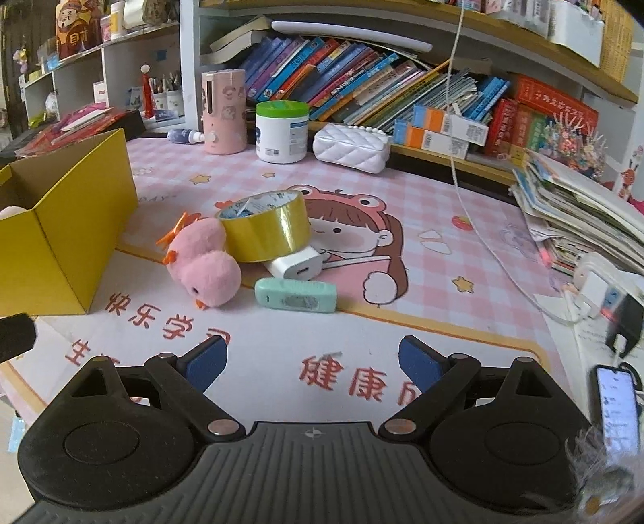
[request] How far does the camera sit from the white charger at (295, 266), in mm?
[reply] about 267 millimeters
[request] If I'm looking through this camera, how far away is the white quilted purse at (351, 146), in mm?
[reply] about 461 millimeters
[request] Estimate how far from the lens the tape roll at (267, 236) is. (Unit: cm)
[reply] about 26.5 centimeters
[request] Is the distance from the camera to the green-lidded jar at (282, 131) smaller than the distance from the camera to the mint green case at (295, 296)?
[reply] no
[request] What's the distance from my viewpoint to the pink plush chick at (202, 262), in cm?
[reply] about 23.6 centimeters
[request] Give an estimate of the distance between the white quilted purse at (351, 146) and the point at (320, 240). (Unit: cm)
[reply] about 21.3 centimeters
